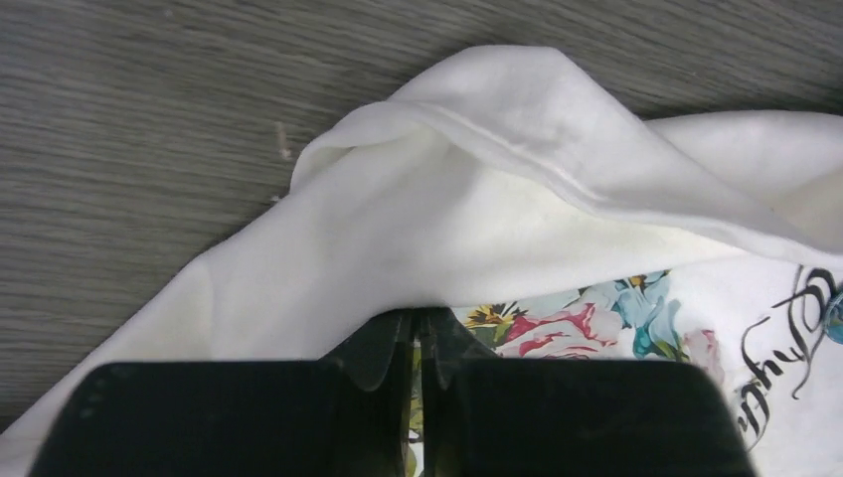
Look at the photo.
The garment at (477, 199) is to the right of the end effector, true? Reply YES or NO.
YES
